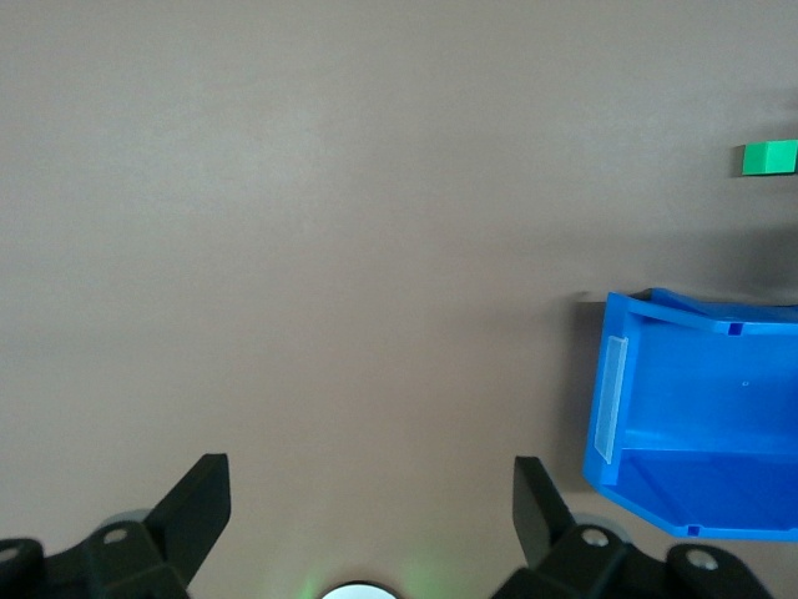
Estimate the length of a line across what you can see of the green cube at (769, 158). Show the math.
True size: about 3.4 cm
Edge pixels: (769, 142), (770, 174)
Apparent size = sqrt((770 - 769)^2 + (174 - 142)^2) = 32 px
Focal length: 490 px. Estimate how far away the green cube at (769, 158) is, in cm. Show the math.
Distance = focal length * true size / apparent size = 490 * 3.4 / 32 = 52.1 cm
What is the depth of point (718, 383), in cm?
61.5
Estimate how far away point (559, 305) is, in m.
0.597
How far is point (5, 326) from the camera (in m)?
0.622
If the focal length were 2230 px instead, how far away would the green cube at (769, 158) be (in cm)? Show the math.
Distance = focal length * true size / apparent size = 2230 * 3.4 / 32 = 236.9 cm
